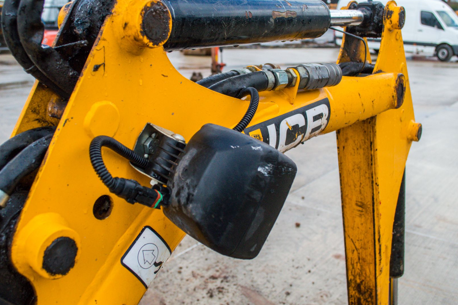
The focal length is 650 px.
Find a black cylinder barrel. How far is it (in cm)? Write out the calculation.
Position in the image: (243, 19)
Edge pixels: (173, 23), (329, 16)
Size in pixels = √((329 − 173)² + (23 − 16)²) = 156 px
Physical size ≈ 25.7 cm
Depth = focal length × physical size ÷ size in pixels = 650 × 25.7 ÷ 156 = 107.1 cm
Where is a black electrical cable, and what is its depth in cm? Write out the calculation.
Position in the image: (120, 183)
Edge pixels: (92, 140), (155, 208)
Size in pixels = √((155 − 92)² + (208 − 140)²) = 93 px
Physical size ≈ 12.4 cm
Depth = focal length × physical size ÷ size in pixels = 650 × 12.4 ÷ 93 = 86.7 cm
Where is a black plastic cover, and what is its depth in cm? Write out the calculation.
Position in the image: (229, 190)
Edge pixels: (223, 254), (233, 131)
Size in pixels = √((233 − 223)² + (254 − 131)²) = 123 px
Physical size ≈ 16.8 cm
Depth = focal length × physical size ÷ size in pixels = 650 × 16.8 ÷ 123 = 88.8 cm
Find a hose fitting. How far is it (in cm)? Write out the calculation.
Position in the image: (318, 75)
Edge pixels: (287, 68), (341, 74)
Size in pixels = √((341 − 287)² + (74 − 68)²) = 54 px
Physical size ≈ 10.1 cm
Depth = focal length × physical size ÷ size in pixels = 650 × 10.1 ÷ 54 = 121.6 cm
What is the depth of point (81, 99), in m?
0.861
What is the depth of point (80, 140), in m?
0.867
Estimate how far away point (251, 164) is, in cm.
89.0
